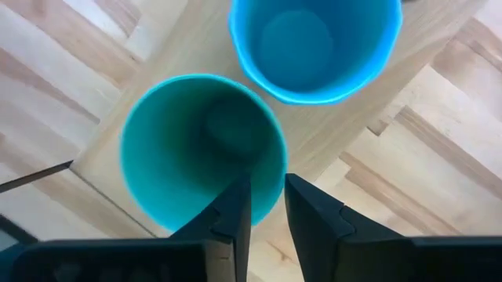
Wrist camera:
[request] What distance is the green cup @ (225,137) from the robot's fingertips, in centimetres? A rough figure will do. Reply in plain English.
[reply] The gap from the gripper tips to the green cup @ (225,137) is around 13 centimetres.
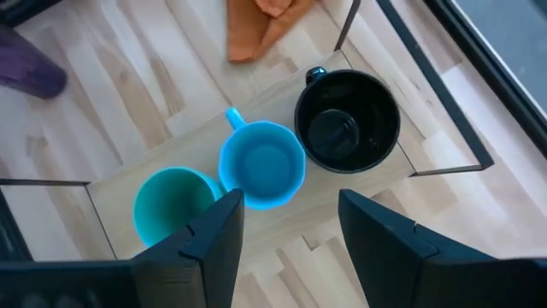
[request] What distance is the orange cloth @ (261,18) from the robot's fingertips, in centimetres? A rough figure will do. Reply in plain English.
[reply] The gap from the gripper tips to the orange cloth @ (261,18) is around 41 centimetres.
